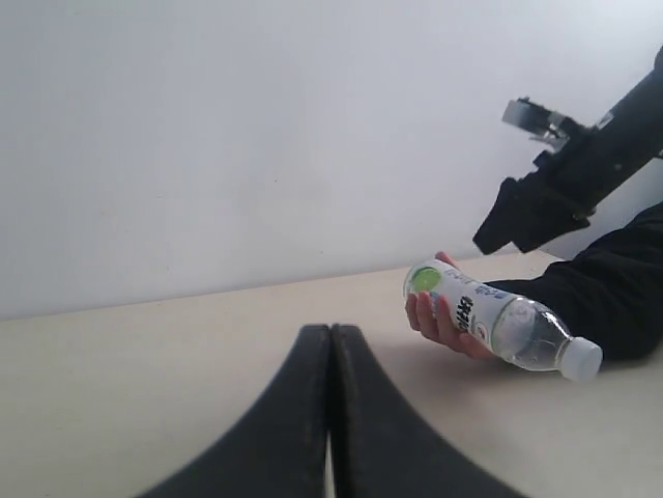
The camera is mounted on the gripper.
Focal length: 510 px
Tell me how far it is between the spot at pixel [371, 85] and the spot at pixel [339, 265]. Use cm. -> 28.9 cm
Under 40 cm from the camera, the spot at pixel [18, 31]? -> no
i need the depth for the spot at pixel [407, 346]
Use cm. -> 64.3 cm
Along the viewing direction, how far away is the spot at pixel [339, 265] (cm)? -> 84.1 cm
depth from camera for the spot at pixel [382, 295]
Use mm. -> 790 mm
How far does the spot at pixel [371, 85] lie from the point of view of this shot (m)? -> 0.745 m
